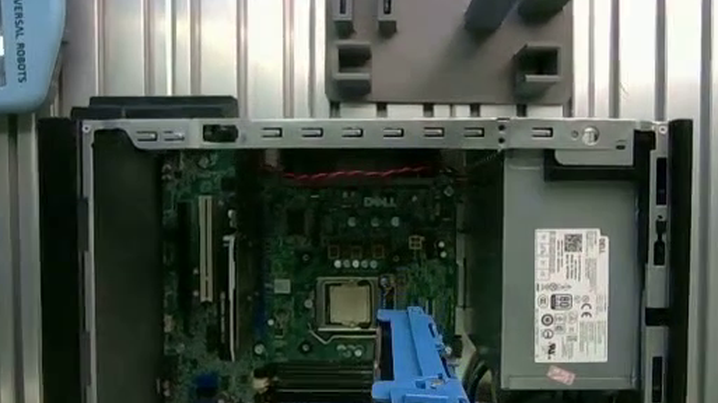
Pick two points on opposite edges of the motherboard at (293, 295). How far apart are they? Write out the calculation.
Actual size ≈ 24.2 cm
Edges: (164, 295), (455, 295)
Size in the image = 455 − 164 = 291 px
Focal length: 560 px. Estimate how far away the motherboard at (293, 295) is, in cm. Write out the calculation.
Depth = focal length × actual size ÷ size in the image = 560 × 24.2 ÷ 291 = 46.6 cm
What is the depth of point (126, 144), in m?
0.373
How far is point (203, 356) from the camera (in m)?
0.460
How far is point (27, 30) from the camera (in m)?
0.426
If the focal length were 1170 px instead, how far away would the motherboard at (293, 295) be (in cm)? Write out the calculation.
Depth = focal length × actual size ÷ size in the image = 1170 × 24.2 ÷ 291 = 97.3 cm
